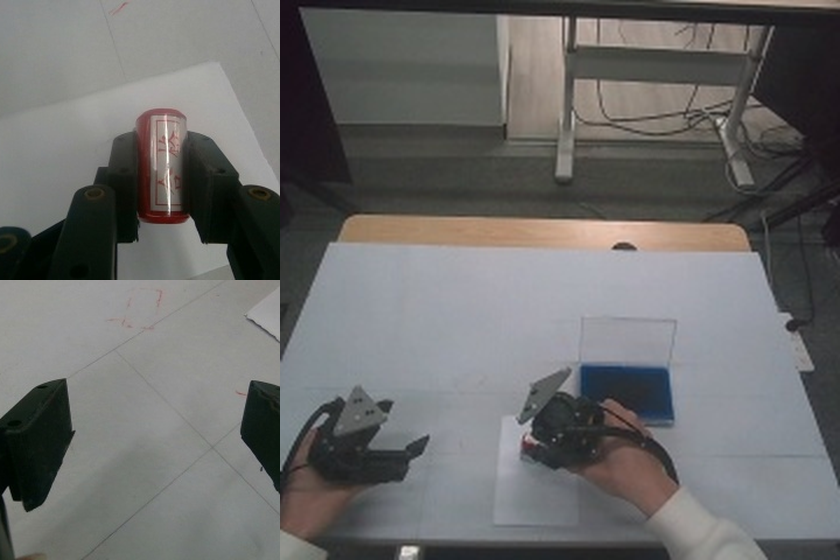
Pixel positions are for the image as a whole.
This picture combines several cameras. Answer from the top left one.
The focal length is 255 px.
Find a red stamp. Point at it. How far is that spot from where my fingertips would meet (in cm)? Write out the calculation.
Where the fingertips would meet: at (158, 154), depth ≈ 11.2 cm
Red stamp: at (161, 167), depth ≈ 8.9 cm
Ahead = object depth - fingertip depth = 8.9 - 11.2 = -2.3 cm
Right of the fingertips ≈ -0.1 cm
Down from the fingertips ≈ 0.3 cm
Total distance = sqrt(ahead^2 + right^2 + down^2) = sqrt((-2.3)^2 + (-0.1)^2 + 0.3^2) = 2.3 cm
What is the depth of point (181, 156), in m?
0.091
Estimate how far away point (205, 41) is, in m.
0.152
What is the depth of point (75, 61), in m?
0.147
